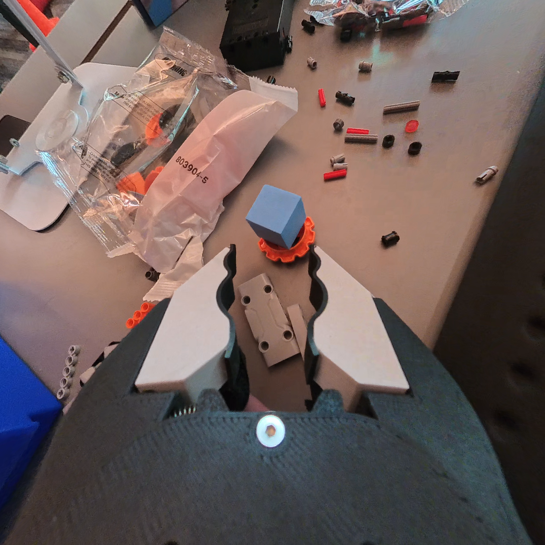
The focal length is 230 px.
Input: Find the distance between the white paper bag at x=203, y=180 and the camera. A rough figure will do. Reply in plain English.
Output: It's about 6 inches away.
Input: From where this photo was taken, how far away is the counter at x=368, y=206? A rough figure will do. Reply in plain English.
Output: I'd say 6 inches.
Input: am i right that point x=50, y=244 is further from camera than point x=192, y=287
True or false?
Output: true
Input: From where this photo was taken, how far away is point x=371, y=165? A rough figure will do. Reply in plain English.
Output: I'd estimate 6 inches.
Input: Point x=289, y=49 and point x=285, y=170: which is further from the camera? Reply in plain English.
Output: Farther: point x=289, y=49
